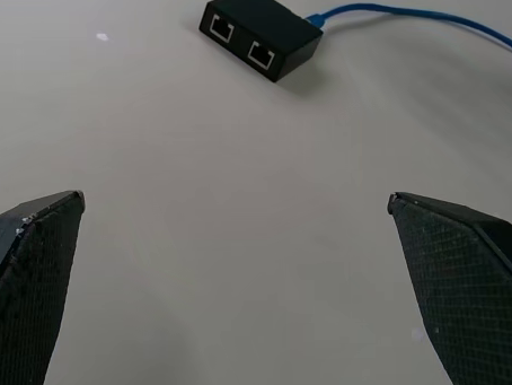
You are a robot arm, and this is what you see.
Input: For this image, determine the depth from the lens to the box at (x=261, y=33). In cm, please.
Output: 24.4
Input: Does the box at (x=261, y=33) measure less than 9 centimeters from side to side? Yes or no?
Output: yes
